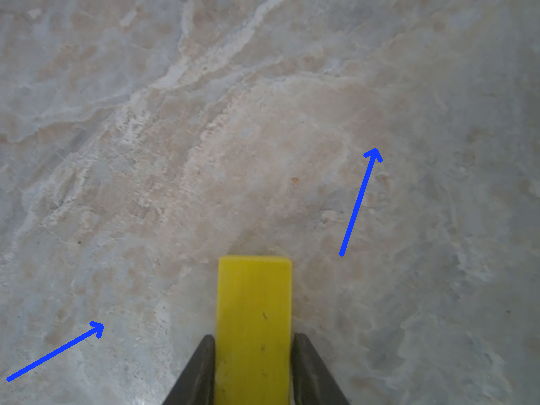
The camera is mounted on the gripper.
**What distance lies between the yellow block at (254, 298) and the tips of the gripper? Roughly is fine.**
0.02 m, roughly.

